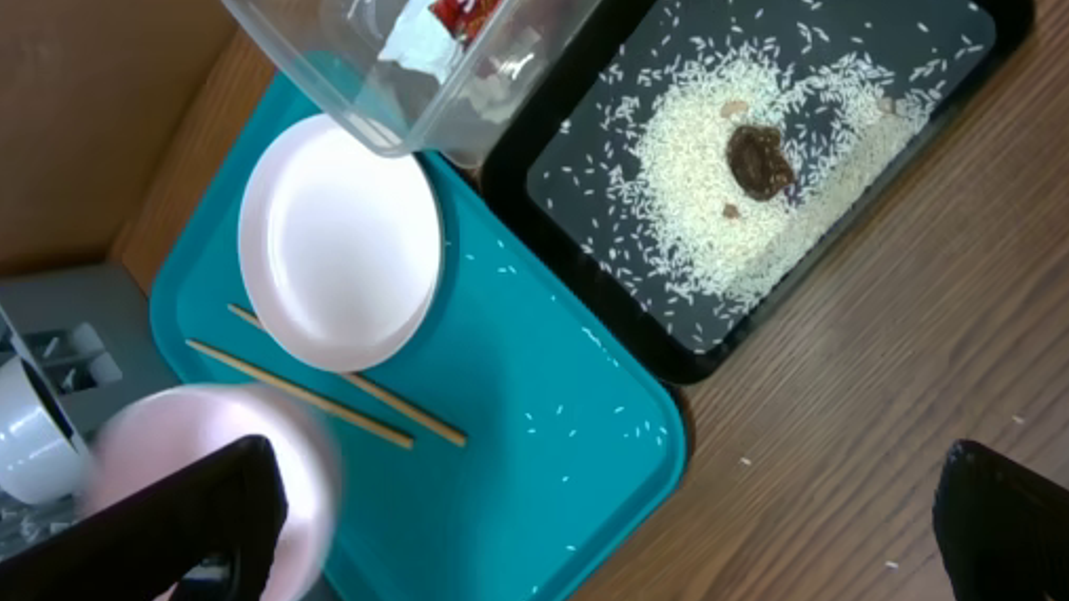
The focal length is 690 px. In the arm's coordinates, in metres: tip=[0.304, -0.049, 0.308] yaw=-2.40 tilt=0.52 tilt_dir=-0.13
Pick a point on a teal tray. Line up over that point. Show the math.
Teal tray: pixel (481, 524)
Spot straight below the gripper: (802, 268)
Offset right in the picture ≈ -0.214 m
Offset up in the picture ≈ -0.188 m
Picture right, in the arm's axes = (cos(yaw), sin(yaw)) = (cos(-2.40), sin(-2.40)) = (-0.737, -0.675)
Picture up, in the arm's axes = (-sin(yaw), cos(yaw)) = (0.675, -0.737)
Move = offset right × picture right + offset up × picture up = -0.214 × (-0.737, -0.675) + (-0.188) × (0.675, -0.737) = (0.031, 0.283) m
Goal = tip + move = (0.304, -0.049) + (0.031, 0.283) = (0.335, 0.234) m
Distance to move = √(0.031² + 0.283²) = 0.285 m
Already lined up (within 0.02 m)? 0.285 ≥ 0.02, so no
